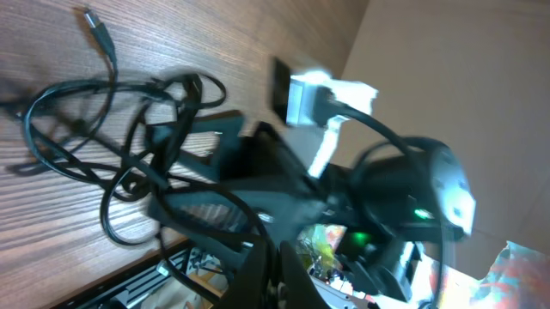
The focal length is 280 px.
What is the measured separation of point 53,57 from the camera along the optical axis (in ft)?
0.81

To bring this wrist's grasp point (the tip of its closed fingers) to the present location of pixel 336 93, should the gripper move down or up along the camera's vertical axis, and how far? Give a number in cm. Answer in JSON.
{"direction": "up", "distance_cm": 7.2}

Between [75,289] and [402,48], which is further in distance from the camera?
[402,48]

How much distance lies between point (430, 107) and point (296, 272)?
941 mm

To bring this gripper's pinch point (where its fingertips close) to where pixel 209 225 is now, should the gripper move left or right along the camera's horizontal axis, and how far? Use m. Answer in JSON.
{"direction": "left", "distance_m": 0.039}

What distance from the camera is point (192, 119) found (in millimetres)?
207

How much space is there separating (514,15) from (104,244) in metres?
1.08

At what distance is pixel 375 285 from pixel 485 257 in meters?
0.81

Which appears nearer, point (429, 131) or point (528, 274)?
point (429, 131)

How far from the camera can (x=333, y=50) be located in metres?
0.81

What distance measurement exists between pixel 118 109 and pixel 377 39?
84.8cm

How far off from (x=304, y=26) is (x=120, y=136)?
0.45 metres

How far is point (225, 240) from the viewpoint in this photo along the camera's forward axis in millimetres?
164

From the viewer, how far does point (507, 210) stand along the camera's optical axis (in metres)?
0.80

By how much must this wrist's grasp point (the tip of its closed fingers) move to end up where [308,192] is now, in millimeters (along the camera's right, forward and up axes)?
(21, 81, 10)

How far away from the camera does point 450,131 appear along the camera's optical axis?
2.765 feet

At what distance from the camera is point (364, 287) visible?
0.868 ft

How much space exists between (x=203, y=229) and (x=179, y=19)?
0.940 feet

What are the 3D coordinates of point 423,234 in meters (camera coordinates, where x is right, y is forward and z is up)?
(0.110, 0.206, -0.059)

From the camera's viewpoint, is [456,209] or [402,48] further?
[402,48]

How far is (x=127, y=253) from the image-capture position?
1.387 ft

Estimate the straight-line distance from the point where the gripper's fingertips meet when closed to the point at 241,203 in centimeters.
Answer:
6.0

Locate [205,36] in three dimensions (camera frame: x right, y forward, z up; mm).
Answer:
(-97, 386, 166)

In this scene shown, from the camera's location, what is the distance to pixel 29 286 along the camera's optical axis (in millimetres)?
312

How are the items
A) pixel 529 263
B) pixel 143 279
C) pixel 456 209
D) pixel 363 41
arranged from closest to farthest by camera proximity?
pixel 456 209, pixel 143 279, pixel 363 41, pixel 529 263

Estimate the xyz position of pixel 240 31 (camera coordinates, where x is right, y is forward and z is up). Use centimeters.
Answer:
(-5.6, 44.2, 19.8)

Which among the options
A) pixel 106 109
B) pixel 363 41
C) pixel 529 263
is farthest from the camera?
pixel 529 263
